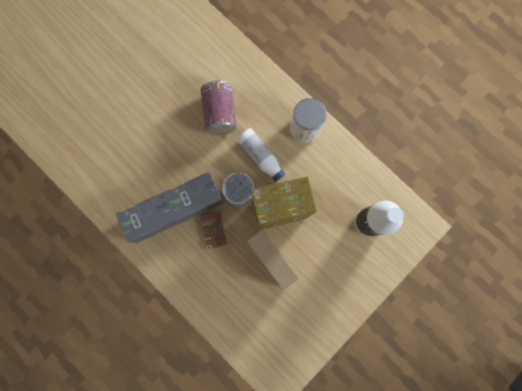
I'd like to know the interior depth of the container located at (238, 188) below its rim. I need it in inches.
2.5 in
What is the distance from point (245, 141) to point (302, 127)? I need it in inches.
5.6 in
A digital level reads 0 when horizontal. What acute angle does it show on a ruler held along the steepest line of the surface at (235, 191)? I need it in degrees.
0 deg
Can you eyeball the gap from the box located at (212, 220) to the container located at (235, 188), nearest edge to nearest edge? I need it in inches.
1.3 in
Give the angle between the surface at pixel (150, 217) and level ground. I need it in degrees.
0 deg
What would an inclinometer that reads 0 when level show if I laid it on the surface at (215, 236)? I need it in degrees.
0 deg
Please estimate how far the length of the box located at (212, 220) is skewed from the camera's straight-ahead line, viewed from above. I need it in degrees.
13 deg
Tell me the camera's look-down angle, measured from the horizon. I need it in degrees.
82 deg
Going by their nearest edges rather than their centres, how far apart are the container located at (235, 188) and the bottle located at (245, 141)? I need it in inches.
1.6 in
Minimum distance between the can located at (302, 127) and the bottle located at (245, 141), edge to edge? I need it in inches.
2.7 in
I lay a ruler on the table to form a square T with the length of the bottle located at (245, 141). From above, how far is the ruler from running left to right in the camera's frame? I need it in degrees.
40 deg
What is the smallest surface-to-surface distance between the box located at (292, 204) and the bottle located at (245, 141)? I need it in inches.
1.2 in
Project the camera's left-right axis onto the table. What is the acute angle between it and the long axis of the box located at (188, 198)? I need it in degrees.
25 deg
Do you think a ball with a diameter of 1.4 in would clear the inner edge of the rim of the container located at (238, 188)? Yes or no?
yes
